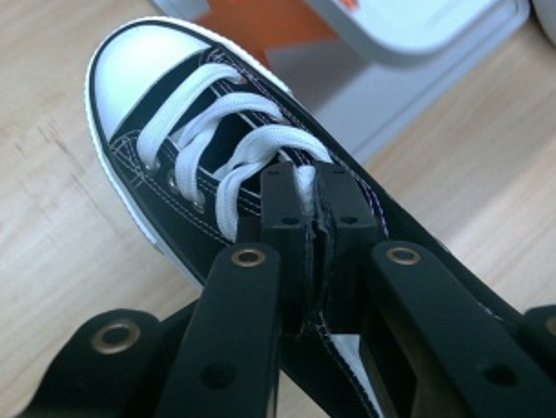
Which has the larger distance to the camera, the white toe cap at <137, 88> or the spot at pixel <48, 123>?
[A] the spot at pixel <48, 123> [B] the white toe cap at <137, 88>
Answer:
[A]
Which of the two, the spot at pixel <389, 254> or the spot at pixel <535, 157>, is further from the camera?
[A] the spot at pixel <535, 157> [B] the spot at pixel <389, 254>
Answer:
[A]
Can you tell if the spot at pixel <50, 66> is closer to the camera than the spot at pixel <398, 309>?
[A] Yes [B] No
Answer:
[B]
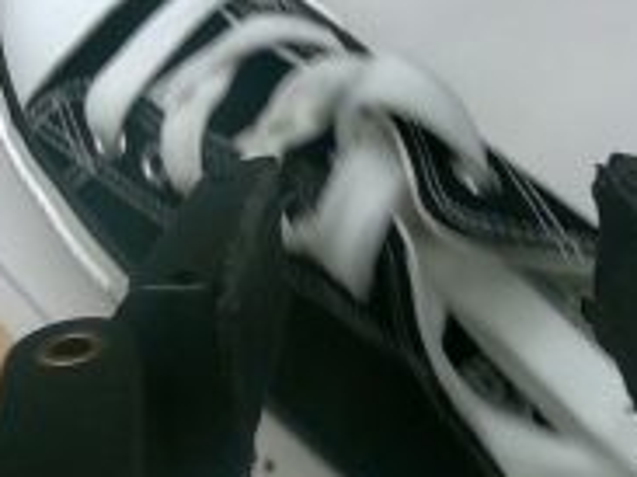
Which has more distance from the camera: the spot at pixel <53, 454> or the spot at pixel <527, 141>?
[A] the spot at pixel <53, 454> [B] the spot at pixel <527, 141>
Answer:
[B]
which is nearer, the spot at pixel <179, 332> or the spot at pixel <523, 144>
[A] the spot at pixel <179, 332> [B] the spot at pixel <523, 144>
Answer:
[A]
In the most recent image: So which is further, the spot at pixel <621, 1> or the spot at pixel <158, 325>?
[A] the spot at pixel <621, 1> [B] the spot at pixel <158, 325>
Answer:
[A]
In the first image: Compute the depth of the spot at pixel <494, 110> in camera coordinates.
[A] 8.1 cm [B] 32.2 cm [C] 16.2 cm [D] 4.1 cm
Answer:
[B]
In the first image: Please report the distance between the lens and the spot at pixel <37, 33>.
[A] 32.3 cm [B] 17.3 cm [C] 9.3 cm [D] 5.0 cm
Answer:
[A]
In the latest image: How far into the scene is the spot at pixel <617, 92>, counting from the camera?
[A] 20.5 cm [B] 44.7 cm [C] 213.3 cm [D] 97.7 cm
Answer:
[A]
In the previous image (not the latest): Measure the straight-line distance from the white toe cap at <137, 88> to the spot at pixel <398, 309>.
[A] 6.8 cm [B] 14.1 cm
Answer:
[B]
